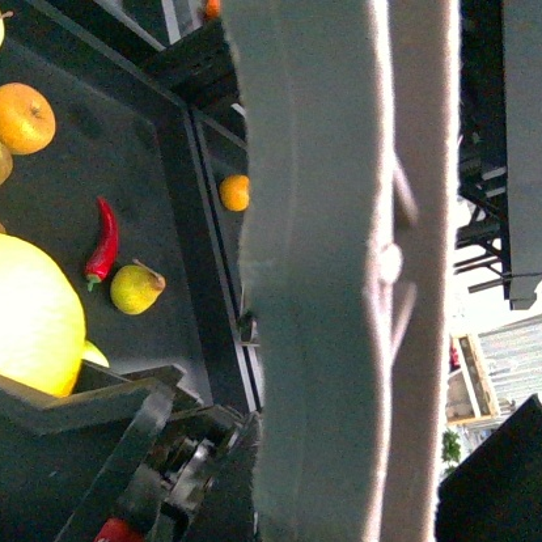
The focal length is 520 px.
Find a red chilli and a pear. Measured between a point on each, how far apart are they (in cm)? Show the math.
Red chilli: at (101, 261), depth ~ 71.9 cm
Pear: at (136, 284), depth ~ 73.0 cm
Difference in the image plane ~ 5.7 cm
Depth difference = 73.0 - 71.9 = 1.1 cm
Distance = sqrt(difference in the image plane**2 + depth difference**2) = sqrt(5.7**2 + 1.1**2) = 5.8 cm
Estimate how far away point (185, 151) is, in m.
0.962
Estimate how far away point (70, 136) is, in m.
0.761
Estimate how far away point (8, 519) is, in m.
0.102
